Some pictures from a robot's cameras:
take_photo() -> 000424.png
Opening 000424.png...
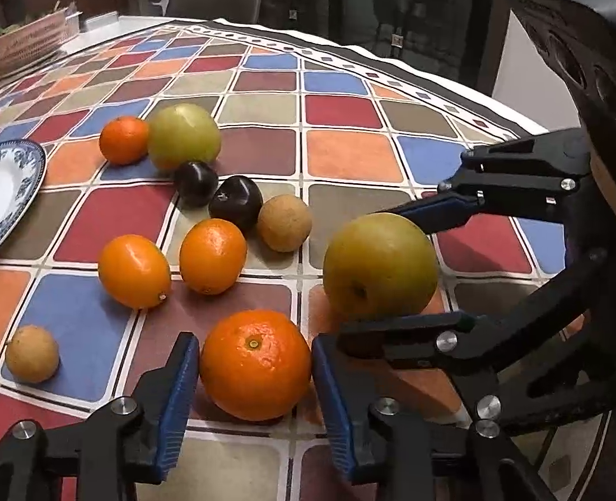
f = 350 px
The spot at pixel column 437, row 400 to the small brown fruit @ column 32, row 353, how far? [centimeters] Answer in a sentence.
In the real scene, the spot at pixel column 437, row 400 and the small brown fruit @ column 32, row 353 are separated by 17.1 cm, point to point.
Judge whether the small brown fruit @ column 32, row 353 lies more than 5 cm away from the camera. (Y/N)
Y.
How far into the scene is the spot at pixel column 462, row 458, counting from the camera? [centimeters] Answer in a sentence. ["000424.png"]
In camera coordinates, the spot at pixel column 462, row 458 has a depth of 6.5 cm.
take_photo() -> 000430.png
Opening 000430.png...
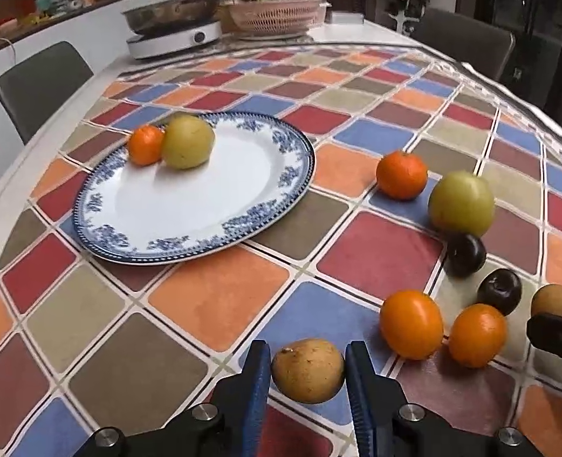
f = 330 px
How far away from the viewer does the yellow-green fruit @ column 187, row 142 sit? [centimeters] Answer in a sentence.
The yellow-green fruit @ column 187, row 142 is at a depth of 27.0 cm.
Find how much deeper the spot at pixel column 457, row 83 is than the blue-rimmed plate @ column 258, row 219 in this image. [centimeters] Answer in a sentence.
From the viewpoint, the spot at pixel column 457, row 83 is farther than the blue-rimmed plate @ column 258, row 219 by approximately 26.4 cm.
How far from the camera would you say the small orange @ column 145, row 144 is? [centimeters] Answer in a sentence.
The depth of the small orange @ column 145, row 144 is 29.1 cm.
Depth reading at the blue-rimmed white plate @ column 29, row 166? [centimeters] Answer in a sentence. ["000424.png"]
The blue-rimmed white plate @ column 29, row 166 is at a depth of 20.7 cm.
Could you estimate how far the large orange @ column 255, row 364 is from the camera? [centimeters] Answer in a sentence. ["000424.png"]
Along the camera's viewing axis, the large orange @ column 255, row 364 is 10.2 cm out.
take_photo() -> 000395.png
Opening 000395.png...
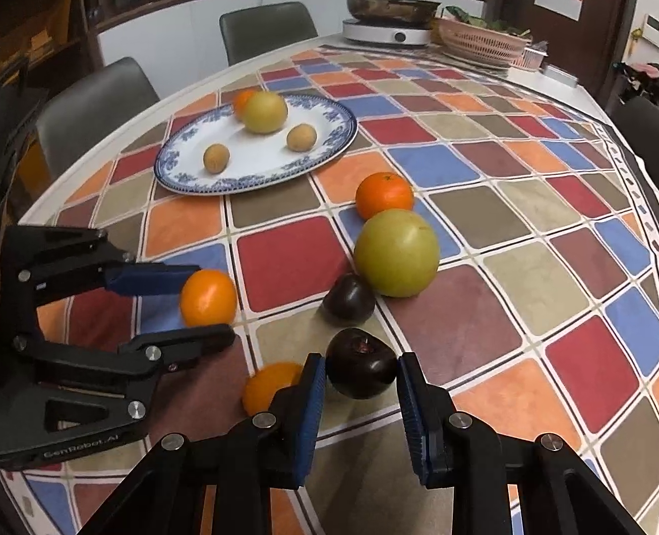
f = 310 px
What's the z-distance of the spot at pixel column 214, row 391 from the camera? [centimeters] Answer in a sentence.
Looking through the camera, the spot at pixel column 214, row 391 is about 14.8 cm away.
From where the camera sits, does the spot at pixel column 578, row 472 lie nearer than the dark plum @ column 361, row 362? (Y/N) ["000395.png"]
Y.
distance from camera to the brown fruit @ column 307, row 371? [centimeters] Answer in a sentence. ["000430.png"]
The scene depth at the brown fruit @ column 307, row 371 is 10.4 cm.
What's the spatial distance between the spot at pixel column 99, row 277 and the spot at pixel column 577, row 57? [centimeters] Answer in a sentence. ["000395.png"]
A straight line from the spot at pixel column 99, row 277 to the spot at pixel column 577, row 57 would be 257.1 cm long.
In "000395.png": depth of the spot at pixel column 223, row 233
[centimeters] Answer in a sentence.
Looking through the camera, the spot at pixel column 223, row 233 is about 22.0 cm away.
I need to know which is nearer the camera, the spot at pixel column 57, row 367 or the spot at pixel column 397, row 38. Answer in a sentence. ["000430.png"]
Between the spot at pixel column 57, row 367 and the spot at pixel column 397, row 38, the lens is nearest to the spot at pixel column 57, row 367.
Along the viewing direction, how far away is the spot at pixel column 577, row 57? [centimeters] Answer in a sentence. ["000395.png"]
The depth of the spot at pixel column 577, row 57 is 123.9 cm.
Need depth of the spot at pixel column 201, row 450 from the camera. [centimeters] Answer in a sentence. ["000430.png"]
In camera coordinates, the spot at pixel column 201, row 450 has a depth of 6.4 cm.
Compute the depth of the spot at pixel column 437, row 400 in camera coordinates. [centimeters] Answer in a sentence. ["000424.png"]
By my estimate, the spot at pixel column 437, row 400 is 12.7 cm from the camera.
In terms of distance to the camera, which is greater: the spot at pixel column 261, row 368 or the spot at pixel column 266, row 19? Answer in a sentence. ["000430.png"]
For the spot at pixel column 261, row 368 versus the spot at pixel column 266, row 19, the deeper object is the spot at pixel column 266, row 19.
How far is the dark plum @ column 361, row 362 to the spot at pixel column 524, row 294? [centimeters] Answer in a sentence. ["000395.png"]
Going straight from the dark plum @ column 361, row 362 to the spot at pixel column 524, row 294 covers 13.2 cm.
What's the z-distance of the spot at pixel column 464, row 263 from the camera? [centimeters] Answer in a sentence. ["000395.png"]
The distance from the camera to the spot at pixel column 464, row 263 is 19.3 cm.
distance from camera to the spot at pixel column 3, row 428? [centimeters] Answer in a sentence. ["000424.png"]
The z-distance from the camera to the spot at pixel column 3, row 428 is 9.3 cm.
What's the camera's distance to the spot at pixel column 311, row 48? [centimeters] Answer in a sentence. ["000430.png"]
The range from the camera to the spot at pixel column 311, row 48 is 63.6 cm.
